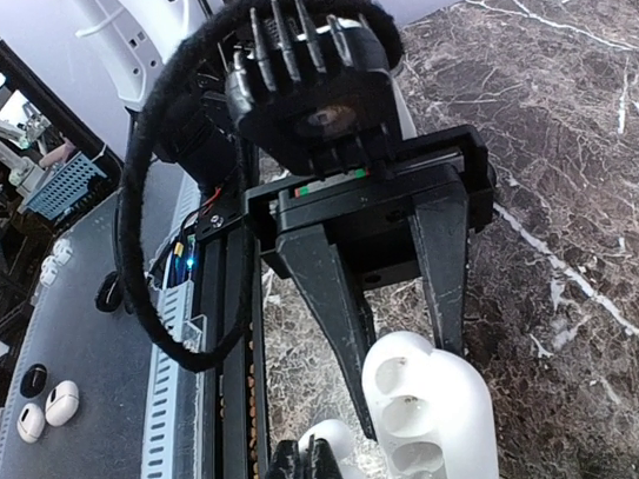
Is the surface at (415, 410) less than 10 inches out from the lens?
Yes.
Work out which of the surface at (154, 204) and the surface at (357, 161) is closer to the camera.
The surface at (357, 161).
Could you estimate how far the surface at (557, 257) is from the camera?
8.8 inches.
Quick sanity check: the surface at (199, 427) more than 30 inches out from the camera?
No.
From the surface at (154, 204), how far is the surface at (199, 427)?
14.7 inches.
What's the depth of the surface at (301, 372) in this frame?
10.5 inches.
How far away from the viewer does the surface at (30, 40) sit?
18.5 inches.
